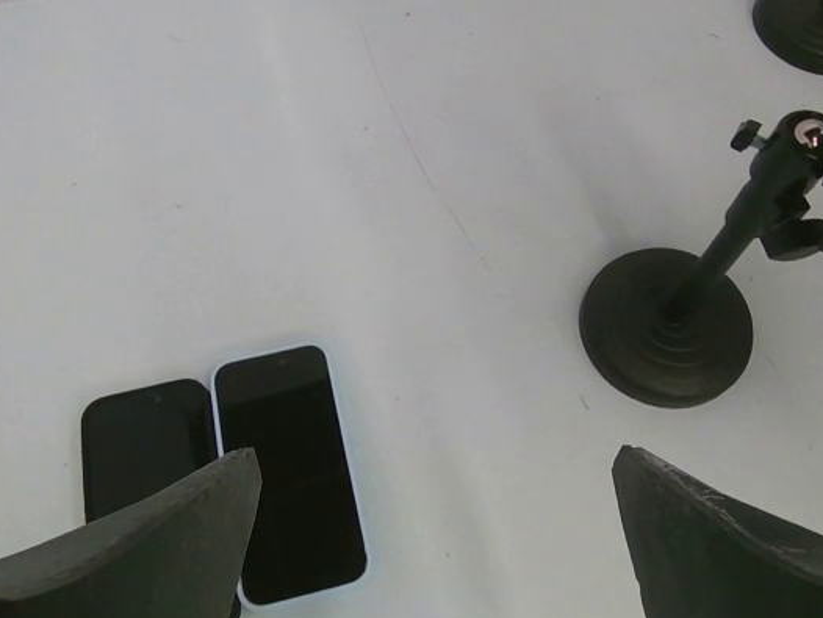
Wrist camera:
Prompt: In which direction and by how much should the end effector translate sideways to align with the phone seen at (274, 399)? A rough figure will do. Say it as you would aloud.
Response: left ten centimetres

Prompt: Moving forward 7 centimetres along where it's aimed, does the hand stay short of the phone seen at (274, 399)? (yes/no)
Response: yes

